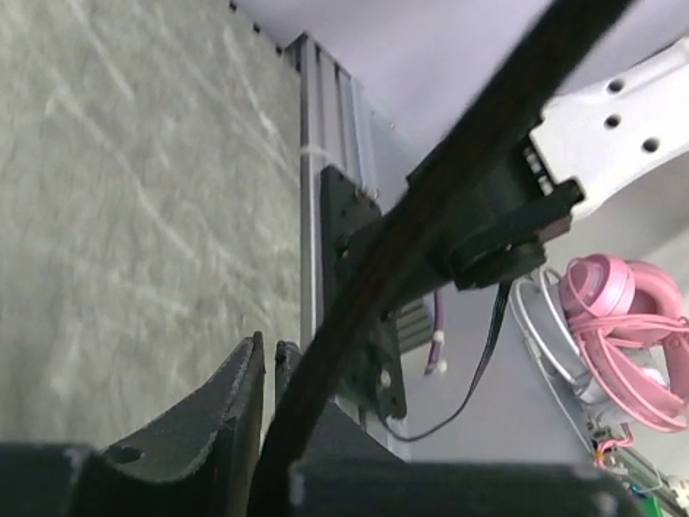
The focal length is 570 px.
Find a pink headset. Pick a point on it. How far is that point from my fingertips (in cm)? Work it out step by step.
Where the fingertips would meet: pixel (269, 353), depth ≈ 14.9 cm
Pink headset: pixel (620, 303), depth ≈ 63.0 cm
Forward = object depth - fingertip depth = 63.0 - 14.9 = 48.1 cm
Right of the fingertips ≈ 37.0 cm
Down from the fingertips ≈ 0.3 cm
Total distance = √(forward² + right² + down²) = √(48.1² + 37.0² + 0.3²) = 60.7 cm
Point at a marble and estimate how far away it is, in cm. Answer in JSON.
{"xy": [62, 131], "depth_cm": 27.0}
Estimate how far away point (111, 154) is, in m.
0.289
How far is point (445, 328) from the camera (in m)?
0.507
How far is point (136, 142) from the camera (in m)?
0.307
